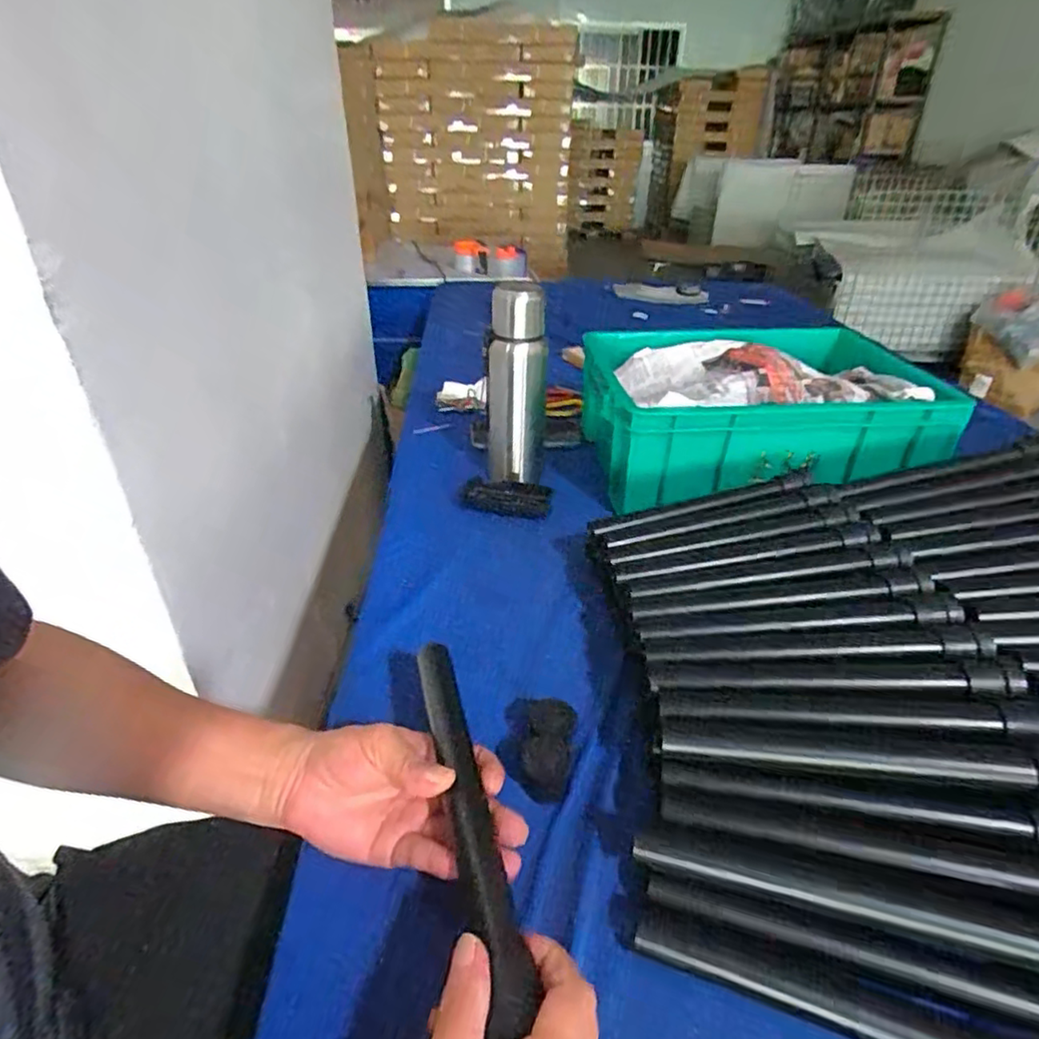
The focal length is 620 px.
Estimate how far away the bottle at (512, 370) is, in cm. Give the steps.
Edge pixels: (516, 281), (516, 482)
Physical span ≈ 25.1 cm
Span in the image = 482 − 281 = 201 px
Distance from the camera = focal length × physical span ÷ span in the image = 620 × 25.1 ÷ 201 = 77.4 cm
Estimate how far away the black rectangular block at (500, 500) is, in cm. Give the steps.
Edge pixels: (460, 493), (550, 503)
Physical span ≈ 11.4 cm
Span in the image = √((550 − 460)² + (503 − 493)²) = 91 px
Distance from the camera = focal length × physical span ÷ span in the image = 620 × 11.4 ÷ 91 = 77.7 cm
